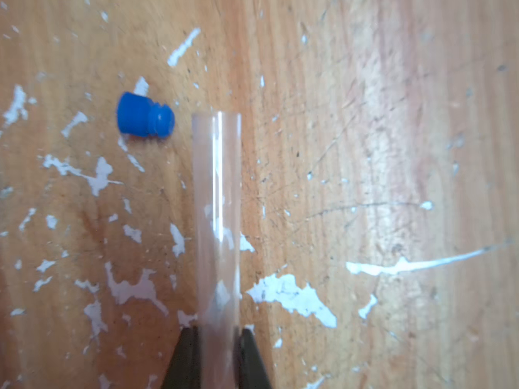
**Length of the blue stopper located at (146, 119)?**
2.3cm

